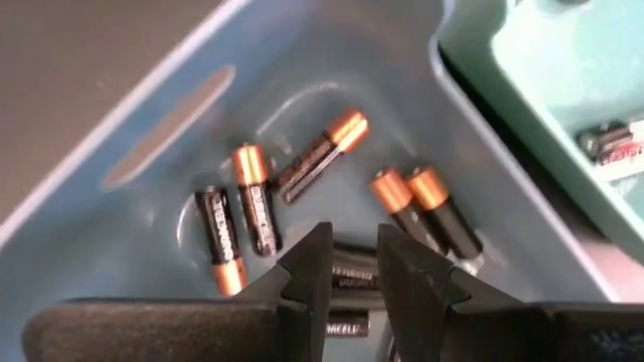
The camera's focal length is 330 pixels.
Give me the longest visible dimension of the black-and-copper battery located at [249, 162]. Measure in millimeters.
Somewhere around 50 millimeters.
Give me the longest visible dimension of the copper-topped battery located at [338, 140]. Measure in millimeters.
Somewhere around 49 millimeters.
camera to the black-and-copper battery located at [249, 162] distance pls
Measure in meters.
I'd say 0.134 meters.
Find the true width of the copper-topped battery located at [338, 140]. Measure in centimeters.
It's about 1.1 centimeters across.
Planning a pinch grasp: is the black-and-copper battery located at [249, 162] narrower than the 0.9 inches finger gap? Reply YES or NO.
YES.
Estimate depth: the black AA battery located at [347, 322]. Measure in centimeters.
I'd estimate 15.1 centimeters.
